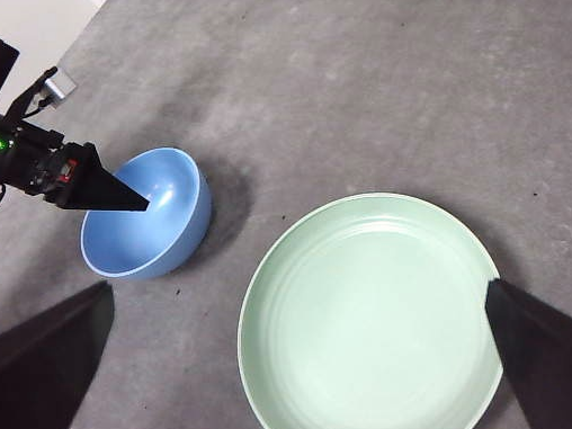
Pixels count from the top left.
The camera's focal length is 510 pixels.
The bowl at 146,243 - right of the hand or not? Answer yes or no.
Answer:
No
How much lateral travel brings the tool tip in line with the plate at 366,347? (Unit: cm) Digits only. Count left as positive.
Answer:
-4.8
With 39 centimeters more along my pointing direction, would I still be short of the plate? Answer yes or no.
Answer:
No
how far till the fingertips are even with the bowl at 146,243
(Unit: cm) Digits only.
Answer:
34.9
Going by the picture from the wrist, should the gripper shift up or shift down to point at the plate?
Answer:
down
